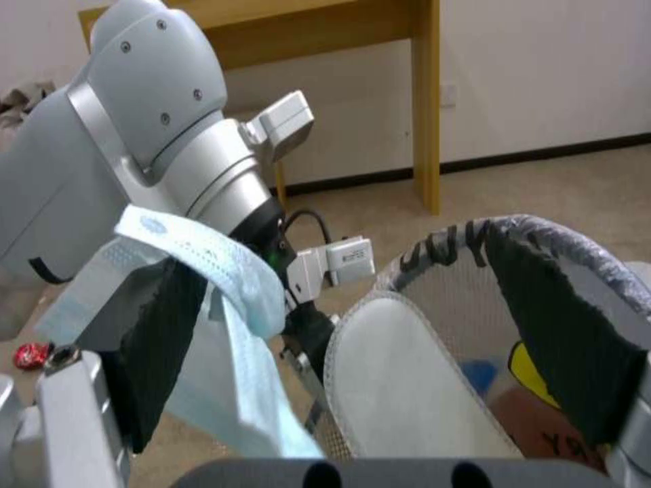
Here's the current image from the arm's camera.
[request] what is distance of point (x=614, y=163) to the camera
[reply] around 5.5ft
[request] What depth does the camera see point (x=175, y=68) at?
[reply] around 0.8ft
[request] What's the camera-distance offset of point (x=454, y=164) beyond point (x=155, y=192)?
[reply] around 5.5ft
